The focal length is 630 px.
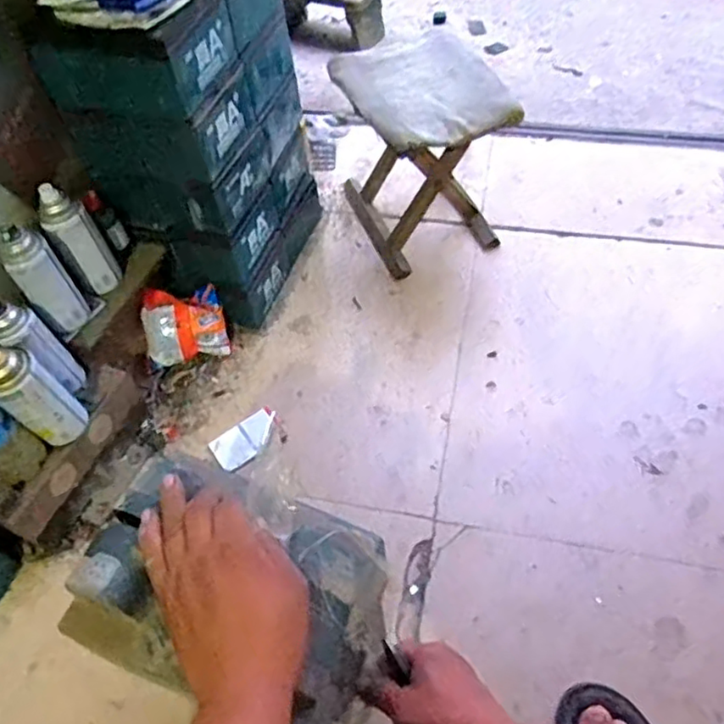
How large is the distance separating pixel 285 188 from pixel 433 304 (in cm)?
32.4

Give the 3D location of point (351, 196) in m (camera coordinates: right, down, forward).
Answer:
(-0.021, -0.324, 1.230)

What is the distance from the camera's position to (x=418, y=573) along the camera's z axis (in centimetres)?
81.3

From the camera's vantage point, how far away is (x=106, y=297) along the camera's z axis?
904mm

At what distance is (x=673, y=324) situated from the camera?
101.9cm

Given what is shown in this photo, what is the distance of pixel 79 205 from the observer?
82.5cm

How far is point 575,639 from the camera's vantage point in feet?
2.48

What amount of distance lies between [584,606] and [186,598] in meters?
0.56

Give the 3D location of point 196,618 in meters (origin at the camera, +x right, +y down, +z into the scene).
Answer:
(-0.108, 0.167, 0.409)

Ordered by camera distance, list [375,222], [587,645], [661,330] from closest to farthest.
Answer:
[587,645] < [661,330] < [375,222]

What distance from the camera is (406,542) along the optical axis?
832 mm

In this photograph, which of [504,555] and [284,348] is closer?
[504,555]

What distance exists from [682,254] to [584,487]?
511 mm

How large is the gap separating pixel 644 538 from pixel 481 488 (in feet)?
0.71

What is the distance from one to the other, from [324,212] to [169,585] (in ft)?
3.03

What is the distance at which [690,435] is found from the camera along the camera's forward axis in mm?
907

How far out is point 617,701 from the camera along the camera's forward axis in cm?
69.3

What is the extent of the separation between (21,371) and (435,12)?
5.425 ft

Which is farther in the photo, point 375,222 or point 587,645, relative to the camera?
point 375,222

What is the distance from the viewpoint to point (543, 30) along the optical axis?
67.34 inches

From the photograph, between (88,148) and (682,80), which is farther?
(682,80)

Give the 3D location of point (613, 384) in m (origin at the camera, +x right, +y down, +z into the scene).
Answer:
(0.382, 0.034, 0.957)

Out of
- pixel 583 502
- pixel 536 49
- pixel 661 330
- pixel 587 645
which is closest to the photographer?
pixel 587 645
